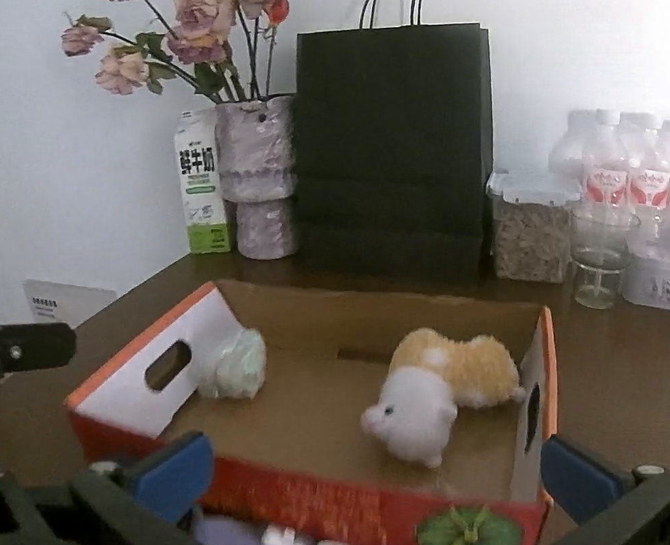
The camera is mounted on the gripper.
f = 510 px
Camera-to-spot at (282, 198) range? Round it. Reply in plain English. The distance from the camera to the spot at (282, 198) comes out to 75 centimetres.
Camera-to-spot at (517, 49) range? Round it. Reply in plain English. The distance from the camera to the spot at (517, 49) comes out to 62 centimetres.
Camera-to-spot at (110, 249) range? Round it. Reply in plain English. The distance from the camera to the spot at (110, 249) comes out to 108 centimetres.
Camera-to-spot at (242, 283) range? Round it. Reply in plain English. The distance from the camera to the spot at (242, 283) comes out to 51 centimetres.
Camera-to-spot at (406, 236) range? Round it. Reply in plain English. The distance from the camera to the spot at (406, 236) comes out to 66 centimetres.
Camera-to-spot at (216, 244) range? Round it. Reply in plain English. The distance from the camera to the spot at (216, 244) comes out to 83 centimetres.
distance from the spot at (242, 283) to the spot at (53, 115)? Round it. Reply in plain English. The distance of the spot at (242, 283) from the spot at (53, 115) is about 84 centimetres.
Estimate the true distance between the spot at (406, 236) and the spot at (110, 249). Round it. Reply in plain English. From the spot at (406, 236) to the spot at (110, 249) it is 73 centimetres.
